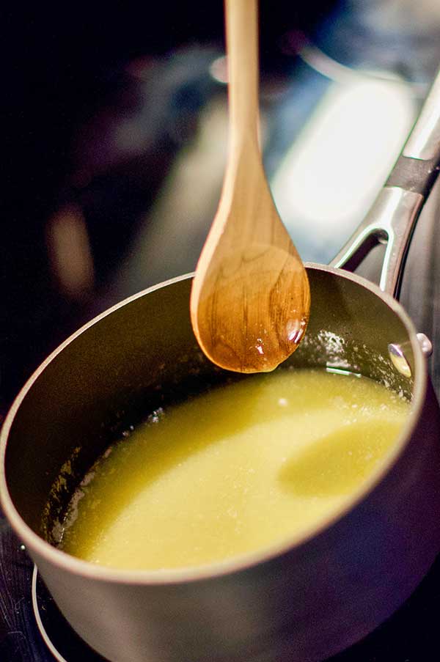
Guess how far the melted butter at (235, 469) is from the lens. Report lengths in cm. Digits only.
39.3
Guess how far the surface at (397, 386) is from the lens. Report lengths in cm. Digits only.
40.2
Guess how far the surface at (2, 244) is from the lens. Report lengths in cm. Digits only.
48.3
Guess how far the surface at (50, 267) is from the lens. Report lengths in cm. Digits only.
47.4
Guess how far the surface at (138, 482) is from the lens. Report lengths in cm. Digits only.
40.3
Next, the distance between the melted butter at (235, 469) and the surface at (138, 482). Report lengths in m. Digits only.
0.039
